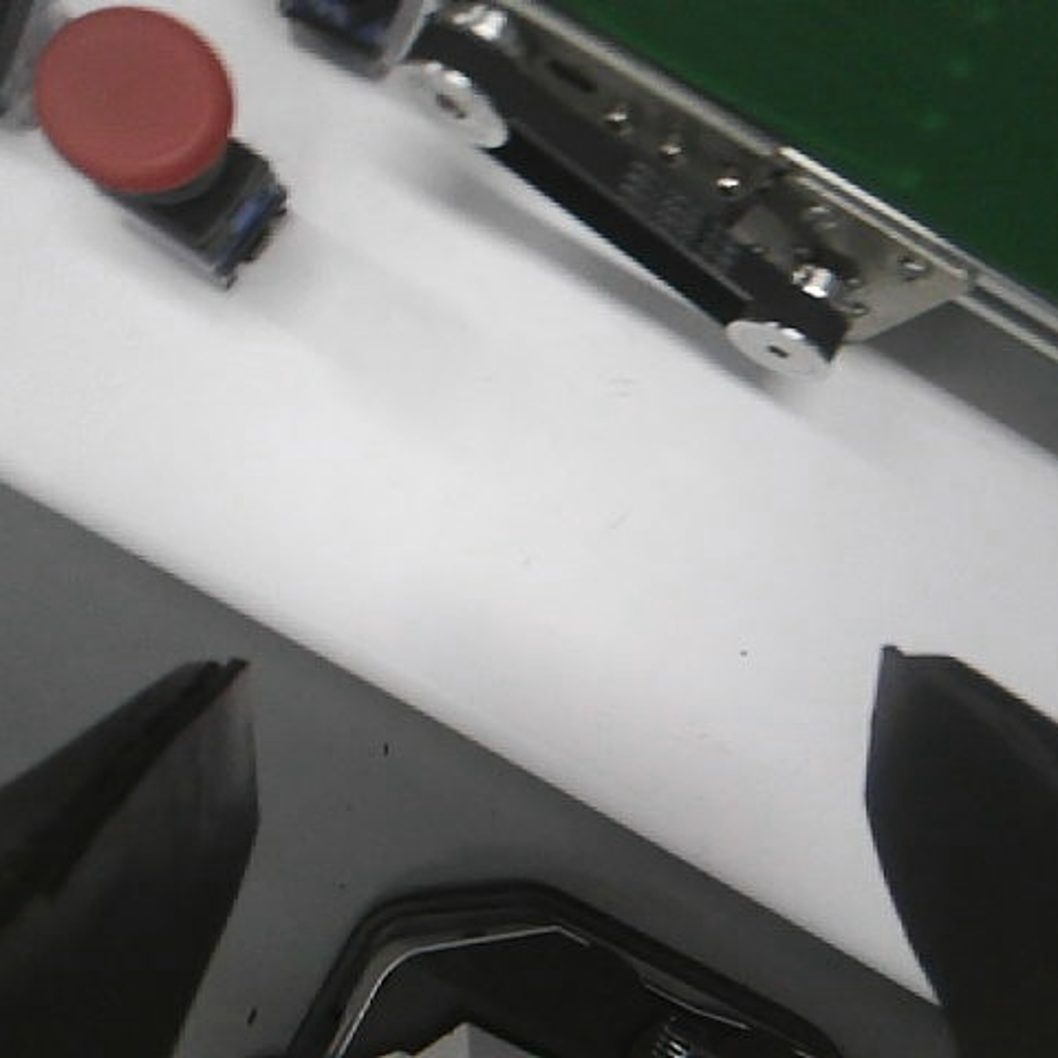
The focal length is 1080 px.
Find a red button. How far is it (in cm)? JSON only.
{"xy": [133, 98], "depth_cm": 21.7}
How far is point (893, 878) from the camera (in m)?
0.11
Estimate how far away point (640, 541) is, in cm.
29.5
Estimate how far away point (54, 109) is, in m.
0.21
